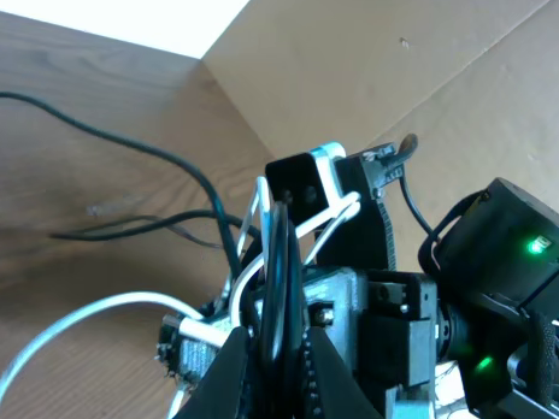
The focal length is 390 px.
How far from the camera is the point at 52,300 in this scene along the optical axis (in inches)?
13.17

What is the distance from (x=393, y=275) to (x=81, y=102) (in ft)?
1.618

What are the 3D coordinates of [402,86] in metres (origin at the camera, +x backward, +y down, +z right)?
(-0.775, -0.245, 0.245)

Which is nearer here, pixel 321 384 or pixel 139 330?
pixel 321 384

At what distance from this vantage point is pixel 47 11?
55.2 centimetres

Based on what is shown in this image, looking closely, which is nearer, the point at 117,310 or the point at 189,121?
the point at 117,310

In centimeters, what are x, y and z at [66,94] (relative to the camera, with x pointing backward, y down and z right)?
(-50.5, -14.9, -27.6)

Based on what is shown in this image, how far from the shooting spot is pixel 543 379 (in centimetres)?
19.7

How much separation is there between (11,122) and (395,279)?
430 mm

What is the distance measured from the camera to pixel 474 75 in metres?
0.725

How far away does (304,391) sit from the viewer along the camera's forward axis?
0.213ft

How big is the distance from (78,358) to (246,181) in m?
0.471

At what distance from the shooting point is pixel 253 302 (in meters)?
0.161

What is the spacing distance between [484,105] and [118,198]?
0.662 meters

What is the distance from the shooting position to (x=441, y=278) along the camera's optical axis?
223 millimetres

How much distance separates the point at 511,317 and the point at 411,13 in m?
0.694

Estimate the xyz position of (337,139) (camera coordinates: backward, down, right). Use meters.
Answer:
(-0.849, -0.153, 0.127)

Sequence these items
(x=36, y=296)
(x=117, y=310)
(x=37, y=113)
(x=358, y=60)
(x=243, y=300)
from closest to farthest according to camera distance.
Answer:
(x=243, y=300) < (x=36, y=296) < (x=117, y=310) < (x=37, y=113) < (x=358, y=60)

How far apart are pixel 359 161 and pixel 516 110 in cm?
67.6

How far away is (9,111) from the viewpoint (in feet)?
1.375

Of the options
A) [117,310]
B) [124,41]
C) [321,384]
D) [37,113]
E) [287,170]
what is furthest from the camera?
[124,41]

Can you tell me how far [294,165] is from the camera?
202 mm

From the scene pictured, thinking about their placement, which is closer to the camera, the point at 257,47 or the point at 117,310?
the point at 117,310
